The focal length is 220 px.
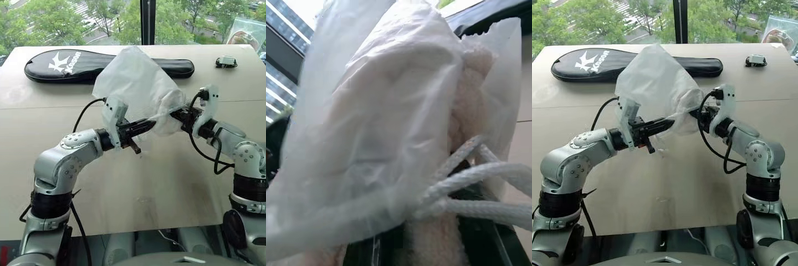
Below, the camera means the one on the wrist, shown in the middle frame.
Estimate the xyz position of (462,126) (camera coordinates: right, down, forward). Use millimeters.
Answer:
(22, -2, 78)

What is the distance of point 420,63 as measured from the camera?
0.080 meters

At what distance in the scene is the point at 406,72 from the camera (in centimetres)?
8.0

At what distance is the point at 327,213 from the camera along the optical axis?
6.2cm

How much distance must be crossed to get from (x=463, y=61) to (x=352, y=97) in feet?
0.139

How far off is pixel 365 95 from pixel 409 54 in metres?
0.022

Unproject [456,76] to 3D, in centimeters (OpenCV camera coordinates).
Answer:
(2.0, -2.0, 7.7)

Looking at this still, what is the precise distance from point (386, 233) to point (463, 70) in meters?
0.061

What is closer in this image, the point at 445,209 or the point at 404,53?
the point at 445,209

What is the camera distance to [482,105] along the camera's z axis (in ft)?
0.259

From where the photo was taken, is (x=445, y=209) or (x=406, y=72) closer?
(x=445, y=209)

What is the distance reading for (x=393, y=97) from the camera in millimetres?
78

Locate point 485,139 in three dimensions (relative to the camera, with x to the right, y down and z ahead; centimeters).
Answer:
(3.0, 0.2, 7.6)

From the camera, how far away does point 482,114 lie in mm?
78

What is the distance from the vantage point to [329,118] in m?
0.076

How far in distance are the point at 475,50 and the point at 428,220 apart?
0.062 meters

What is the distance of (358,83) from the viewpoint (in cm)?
7.8

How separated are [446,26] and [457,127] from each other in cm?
4.5

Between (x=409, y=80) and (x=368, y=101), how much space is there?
0.017 meters

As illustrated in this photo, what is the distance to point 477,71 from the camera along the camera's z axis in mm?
81
